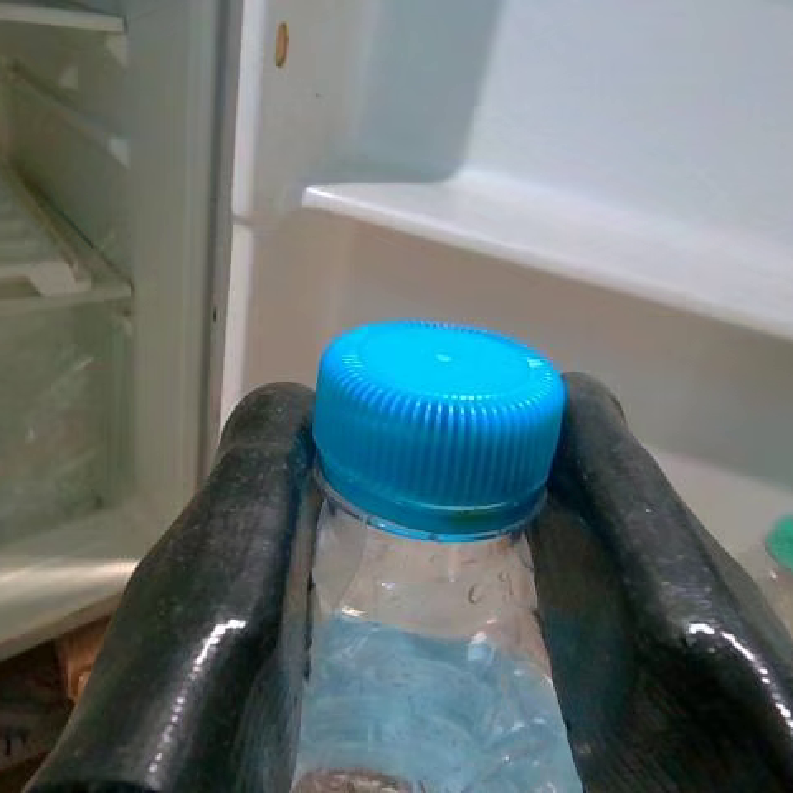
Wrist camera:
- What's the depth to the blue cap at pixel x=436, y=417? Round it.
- 3 inches
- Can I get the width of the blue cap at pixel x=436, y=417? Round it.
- 1 inch
